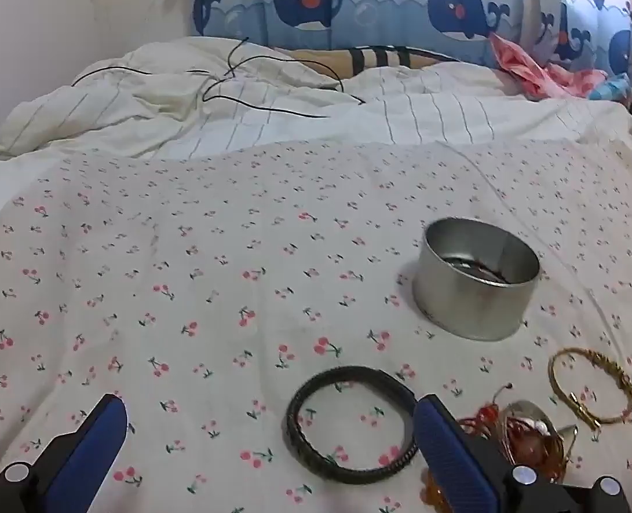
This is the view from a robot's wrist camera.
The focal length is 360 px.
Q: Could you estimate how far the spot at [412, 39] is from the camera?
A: ~941mm
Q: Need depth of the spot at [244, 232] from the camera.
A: ~333mm
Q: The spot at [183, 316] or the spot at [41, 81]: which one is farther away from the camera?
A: the spot at [41, 81]
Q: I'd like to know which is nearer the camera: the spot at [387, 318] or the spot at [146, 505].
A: the spot at [146, 505]
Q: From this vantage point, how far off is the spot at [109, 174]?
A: ~453mm
